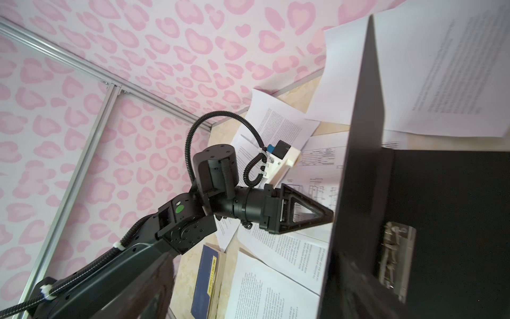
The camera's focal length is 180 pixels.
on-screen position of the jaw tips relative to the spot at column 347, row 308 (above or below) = Above
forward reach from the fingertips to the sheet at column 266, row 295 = 15.5 cm
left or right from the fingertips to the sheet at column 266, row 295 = Right
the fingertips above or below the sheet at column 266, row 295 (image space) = Above
